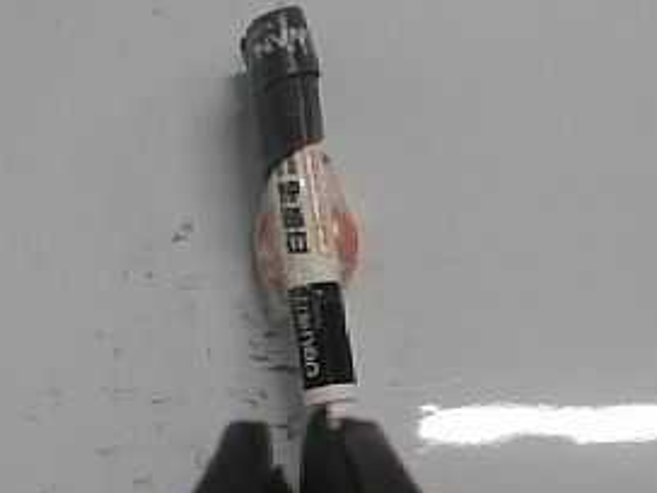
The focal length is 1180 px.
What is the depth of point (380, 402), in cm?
33.7
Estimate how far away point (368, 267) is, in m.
0.345
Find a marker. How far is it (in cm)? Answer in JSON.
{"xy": [303, 240], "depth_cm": 30.0}
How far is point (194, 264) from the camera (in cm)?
34.6
